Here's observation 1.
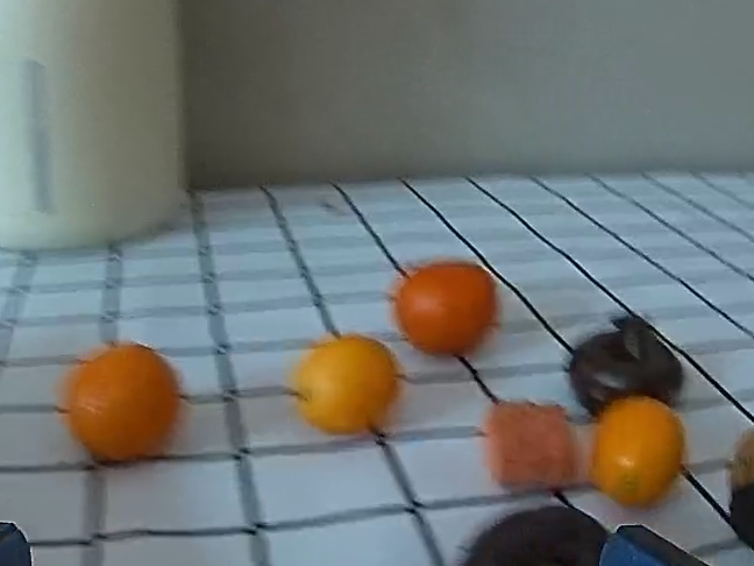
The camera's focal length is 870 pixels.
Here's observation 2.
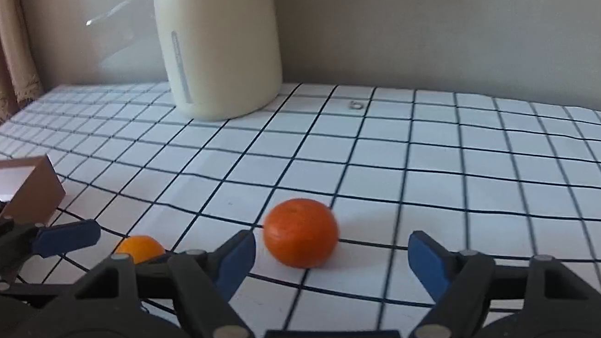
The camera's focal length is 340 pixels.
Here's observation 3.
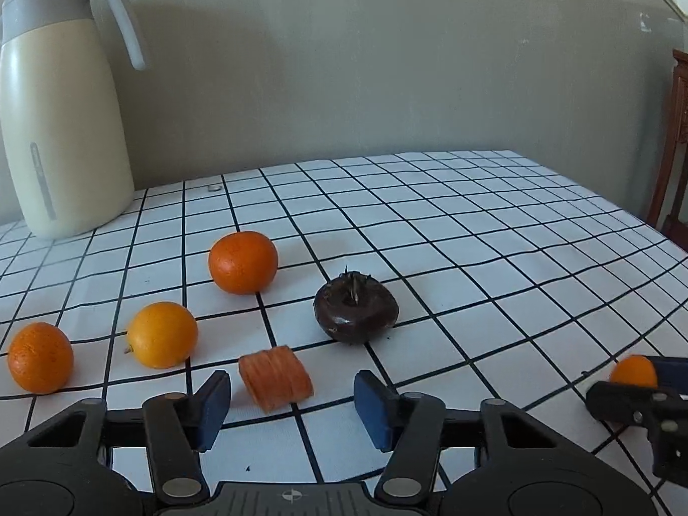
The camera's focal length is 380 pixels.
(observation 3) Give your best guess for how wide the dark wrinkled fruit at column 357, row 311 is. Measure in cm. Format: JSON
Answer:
{"estimate_cm": 4.0}
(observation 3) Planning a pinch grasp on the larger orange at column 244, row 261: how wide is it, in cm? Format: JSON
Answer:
{"estimate_cm": 4.4}
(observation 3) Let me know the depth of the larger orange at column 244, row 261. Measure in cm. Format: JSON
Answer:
{"estimate_cm": 22.3}
